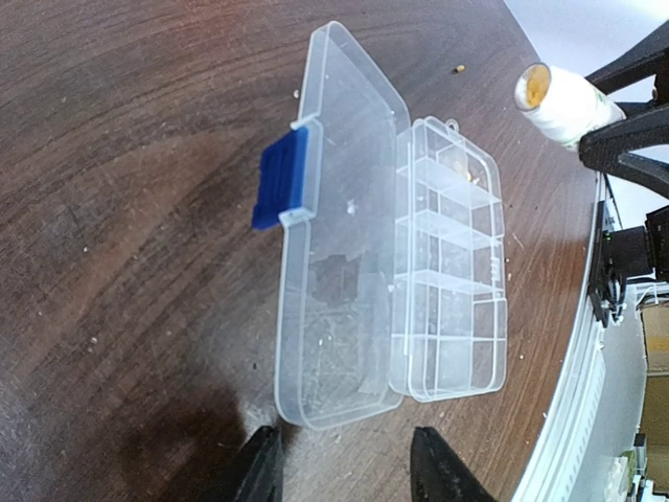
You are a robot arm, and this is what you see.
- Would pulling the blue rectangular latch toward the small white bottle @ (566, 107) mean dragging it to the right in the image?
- yes
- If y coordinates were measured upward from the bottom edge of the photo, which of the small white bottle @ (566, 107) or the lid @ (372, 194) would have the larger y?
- the small white bottle
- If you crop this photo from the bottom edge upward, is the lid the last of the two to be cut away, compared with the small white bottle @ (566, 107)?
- no
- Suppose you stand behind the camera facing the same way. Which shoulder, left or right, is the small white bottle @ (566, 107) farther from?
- left
